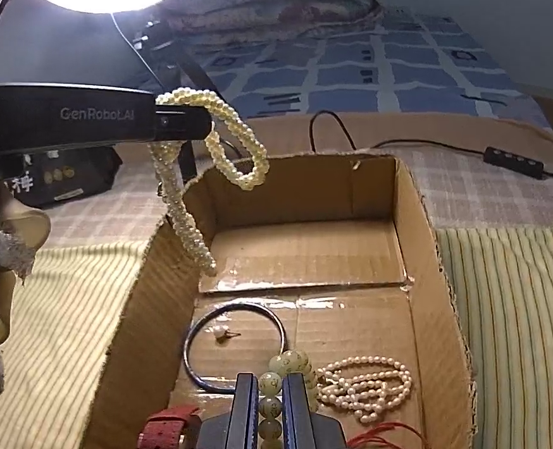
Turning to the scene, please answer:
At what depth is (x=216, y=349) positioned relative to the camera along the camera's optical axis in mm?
248

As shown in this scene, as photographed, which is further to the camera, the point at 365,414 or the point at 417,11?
the point at 417,11

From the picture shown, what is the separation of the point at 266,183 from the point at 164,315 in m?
0.14

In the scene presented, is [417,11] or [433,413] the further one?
[417,11]

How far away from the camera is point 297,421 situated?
8.6 centimetres

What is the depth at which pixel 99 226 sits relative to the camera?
40.3 cm

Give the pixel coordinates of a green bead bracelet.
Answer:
[285, 370]

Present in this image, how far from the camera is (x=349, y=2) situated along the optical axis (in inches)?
36.16

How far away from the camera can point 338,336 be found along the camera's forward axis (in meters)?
0.24

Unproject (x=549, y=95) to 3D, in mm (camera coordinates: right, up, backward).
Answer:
(1171, 611, -1328)

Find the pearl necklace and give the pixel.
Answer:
(366, 386)

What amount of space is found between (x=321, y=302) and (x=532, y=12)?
63.12 inches

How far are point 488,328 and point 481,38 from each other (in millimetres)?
1508

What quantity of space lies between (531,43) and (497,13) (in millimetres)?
191

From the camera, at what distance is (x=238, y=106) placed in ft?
2.13

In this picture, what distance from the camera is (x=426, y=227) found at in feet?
0.73

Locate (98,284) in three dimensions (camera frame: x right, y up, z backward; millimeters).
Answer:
(-161, -51, -323)

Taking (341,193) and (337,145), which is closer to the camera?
(341,193)

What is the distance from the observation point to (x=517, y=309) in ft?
0.75
